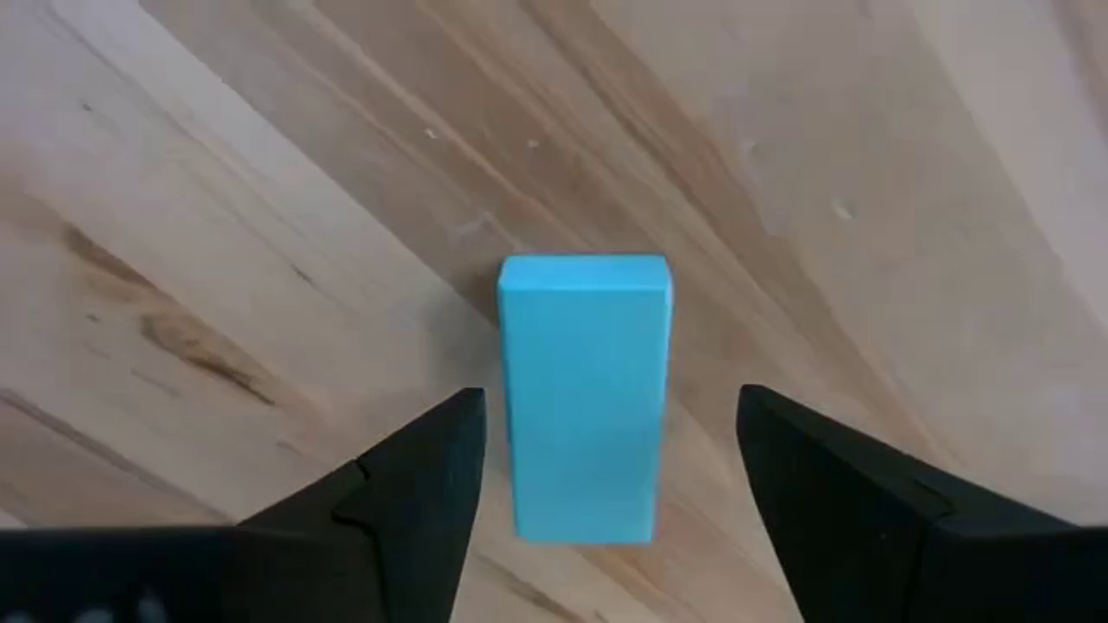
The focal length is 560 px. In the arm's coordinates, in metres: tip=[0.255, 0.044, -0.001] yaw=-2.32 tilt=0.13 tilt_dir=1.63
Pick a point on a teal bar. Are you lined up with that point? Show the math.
Teal bar: pixel (582, 397)
Where the gripper would land: (618, 408)
Offset right in the image ≈ -0.007 m
Offset up in the image ≈ 0.006 m
Image right, in the arm's axes = (cos(yaw), sin(yaw)) = (cos(-2.32), sin(-2.32)) = (-0.681, -0.732)
Image up, in the arm's axes = (-sin(yaw), cos(yaw)) = (0.732, -0.681)
Move = offset right × image right + offset up × image up = -0.007 × (-0.681, -0.732) + 0.006 × (0.732, -0.681) = (0.009, 0.001) m
New position = tip + move = (0.255, 0.044) + (0.009, 0.001) = (0.264, 0.045) m
Distance to move = √(0.009² + 0.001²) = 0.009 m
Lined up (within 0.02 m)? 0.009 < 0.02, so yes
